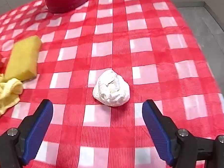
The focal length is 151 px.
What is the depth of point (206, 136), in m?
0.12
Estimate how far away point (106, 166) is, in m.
0.13
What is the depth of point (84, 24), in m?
0.30
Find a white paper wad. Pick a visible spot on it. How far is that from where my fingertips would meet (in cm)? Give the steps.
Where the fingertips would meet: at (97, 103), depth ≈ 12.9 cm
White paper wad: at (111, 88), depth ≈ 16.4 cm
Forward = object depth - fingertip depth = 16.4 - 12.9 = 3.5 cm
Right of the fingertips ≈ 1.6 cm
Down from the fingertips ≈ -0.7 cm
Distance = sqrt(forward^2 + right^2 + down^2) = sqrt(3.5^2 + 1.6^2 + (-0.7)^2) = 3.9 cm
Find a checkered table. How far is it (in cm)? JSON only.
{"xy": [144, 30], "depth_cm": 25.1}
